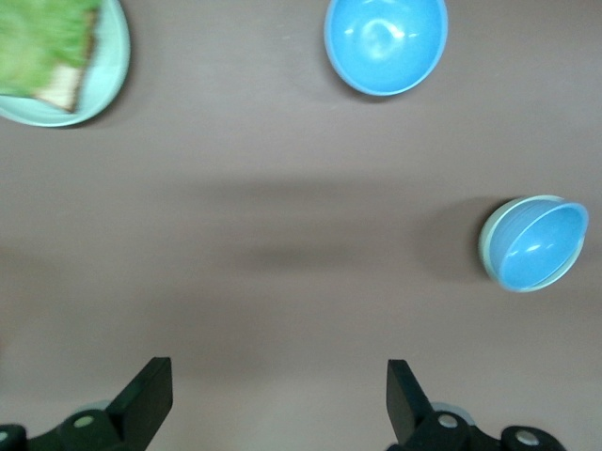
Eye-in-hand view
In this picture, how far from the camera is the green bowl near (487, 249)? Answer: Around 48.5 cm
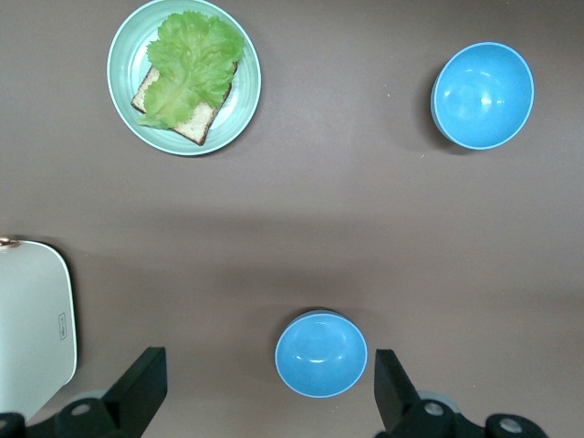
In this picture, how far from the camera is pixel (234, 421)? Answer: Around 58.9 cm
